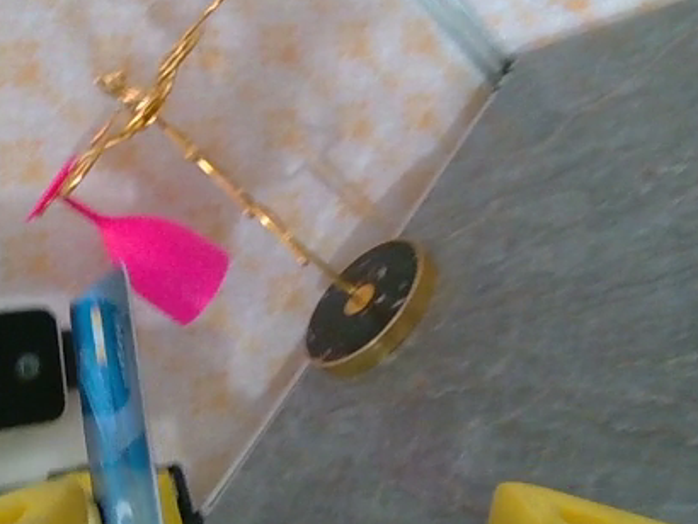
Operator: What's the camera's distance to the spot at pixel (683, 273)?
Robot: 43 centimetres
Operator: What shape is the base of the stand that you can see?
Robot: The base is a round, flat disc.
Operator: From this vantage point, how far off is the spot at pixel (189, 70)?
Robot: 70 centimetres
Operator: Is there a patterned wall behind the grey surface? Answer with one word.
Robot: Yes
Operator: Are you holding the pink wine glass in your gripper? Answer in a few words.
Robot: No, it's not in my gripper.
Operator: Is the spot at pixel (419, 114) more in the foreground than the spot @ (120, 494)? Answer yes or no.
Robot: no
